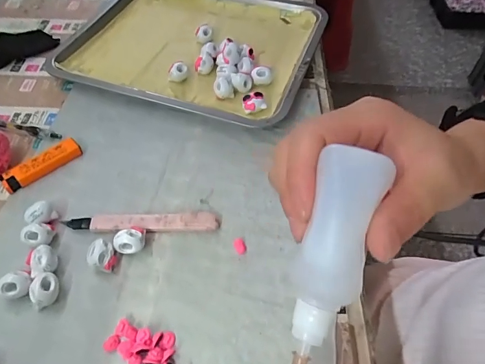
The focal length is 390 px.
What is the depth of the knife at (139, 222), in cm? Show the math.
Edge pixels: (60, 221), (221, 221)
Physical size across the line of sight ≈ 14.4 cm
Apparent size = 221 - 60 = 161 px
Depth = focal length · physical size / apparent size = 390 · 14.4 / 161 = 34.9 cm
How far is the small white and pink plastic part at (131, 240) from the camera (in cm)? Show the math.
Edge pixels: (112, 240), (145, 240)
Physical size across the line of sight ≈ 2.8 cm
Apparent size = 145 - 112 = 33 px
Depth = focal length · physical size / apparent size = 390 · 2.8 / 33 = 33.1 cm
